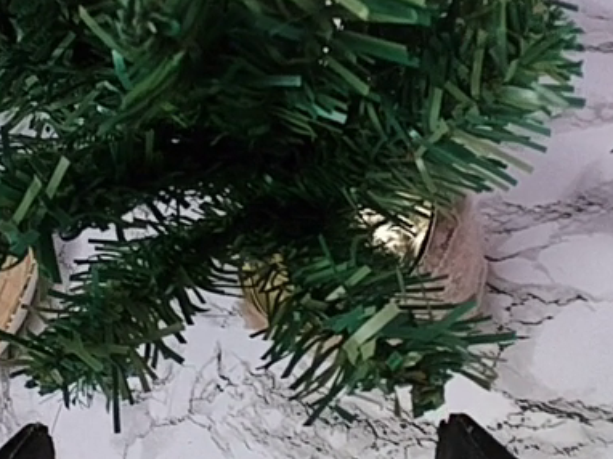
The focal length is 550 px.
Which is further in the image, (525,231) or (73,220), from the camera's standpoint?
(525,231)

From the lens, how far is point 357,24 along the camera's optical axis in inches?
3.71

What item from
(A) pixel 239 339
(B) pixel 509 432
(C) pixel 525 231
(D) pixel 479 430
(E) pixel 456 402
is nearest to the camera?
(D) pixel 479 430

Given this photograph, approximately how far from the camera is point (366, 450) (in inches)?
9.59

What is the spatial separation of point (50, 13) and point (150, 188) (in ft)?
0.16

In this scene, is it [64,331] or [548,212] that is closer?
[64,331]

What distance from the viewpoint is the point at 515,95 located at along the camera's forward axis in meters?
0.12

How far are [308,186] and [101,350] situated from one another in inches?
3.17

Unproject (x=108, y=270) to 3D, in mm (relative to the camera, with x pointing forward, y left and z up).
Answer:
(132, 49, -11)

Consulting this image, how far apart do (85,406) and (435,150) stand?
1.110ft

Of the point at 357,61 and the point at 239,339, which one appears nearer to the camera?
the point at 357,61

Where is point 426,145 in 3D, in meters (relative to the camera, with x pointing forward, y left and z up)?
(0.138, -0.031, 0.021)

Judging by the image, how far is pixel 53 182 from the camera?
0.10 meters

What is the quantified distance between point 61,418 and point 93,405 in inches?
1.57

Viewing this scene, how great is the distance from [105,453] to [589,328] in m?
0.30

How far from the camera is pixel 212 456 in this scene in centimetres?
29.0

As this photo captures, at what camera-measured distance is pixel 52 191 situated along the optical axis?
0.10 meters

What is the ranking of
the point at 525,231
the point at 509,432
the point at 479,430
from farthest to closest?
the point at 525,231 → the point at 509,432 → the point at 479,430

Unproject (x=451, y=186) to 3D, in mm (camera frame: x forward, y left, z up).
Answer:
(156, -42, 12)

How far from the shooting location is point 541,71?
0.349 feet

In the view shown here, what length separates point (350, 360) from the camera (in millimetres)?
98

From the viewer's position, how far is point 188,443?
0.997 ft

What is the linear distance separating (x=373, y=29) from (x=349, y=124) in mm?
45
